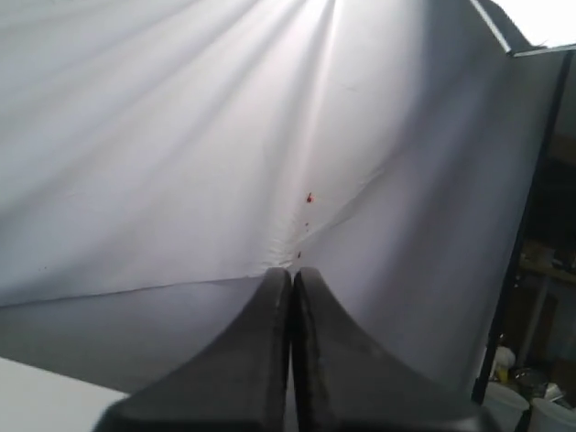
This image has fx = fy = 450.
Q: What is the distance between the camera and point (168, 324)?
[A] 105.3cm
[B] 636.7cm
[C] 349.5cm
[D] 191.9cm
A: A
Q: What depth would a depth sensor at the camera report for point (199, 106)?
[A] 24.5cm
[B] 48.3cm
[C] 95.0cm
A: C
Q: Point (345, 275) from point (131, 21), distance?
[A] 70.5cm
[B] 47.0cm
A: A
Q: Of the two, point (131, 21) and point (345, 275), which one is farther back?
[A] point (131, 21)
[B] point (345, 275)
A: B
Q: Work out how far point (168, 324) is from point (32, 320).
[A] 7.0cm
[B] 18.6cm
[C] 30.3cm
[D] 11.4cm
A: C
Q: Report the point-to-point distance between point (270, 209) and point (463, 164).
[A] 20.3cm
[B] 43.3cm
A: B
